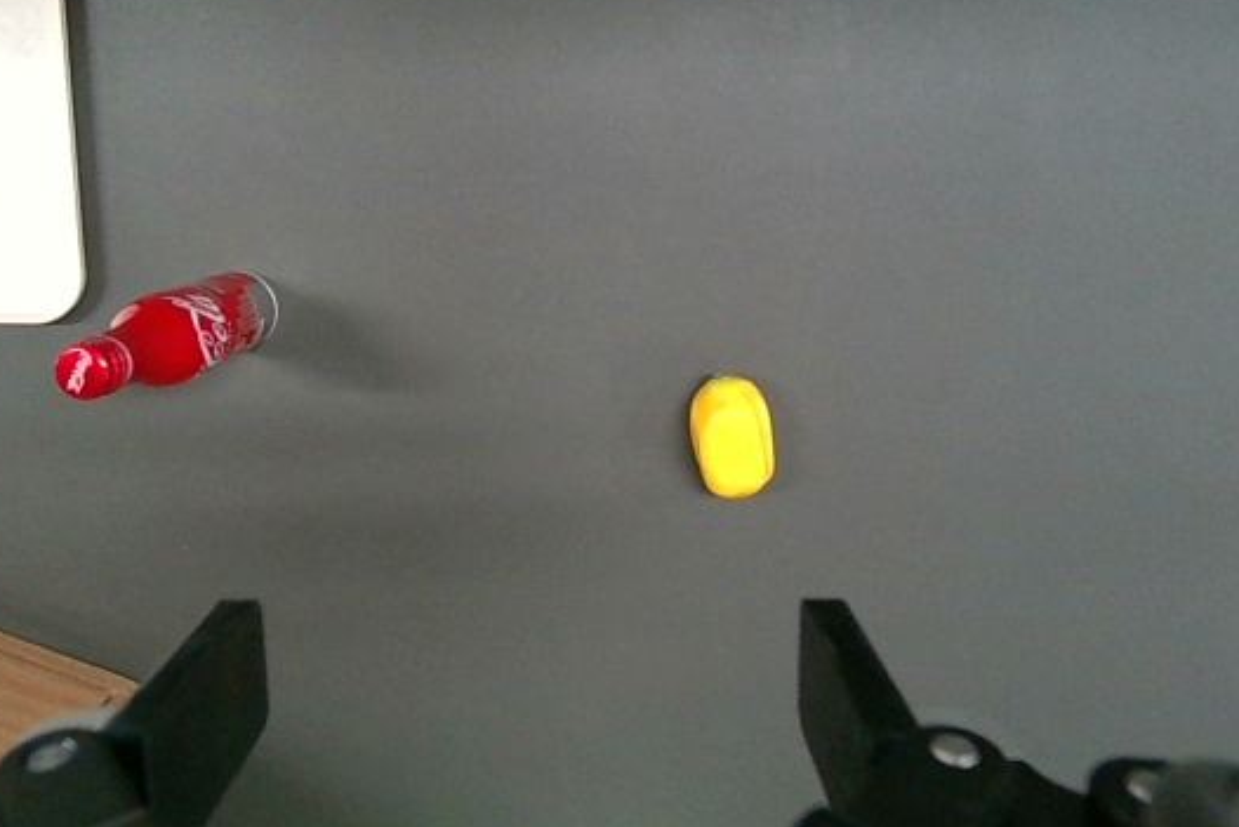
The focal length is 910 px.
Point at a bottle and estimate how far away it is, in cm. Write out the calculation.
Position in the image: (173, 333)
Edge pixels: (151, 296), (180, 383)
Size in pixels = √((180 − 151)² + (383 − 296)²) = 92 px
Actual size ≈ 4.9 cm
Distance = focal length × actual size ÷ size in pixels = 910 × 4.9 ÷ 92 = 48.5 cm
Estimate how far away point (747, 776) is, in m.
0.647
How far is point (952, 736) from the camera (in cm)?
9.3
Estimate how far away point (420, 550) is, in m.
0.625
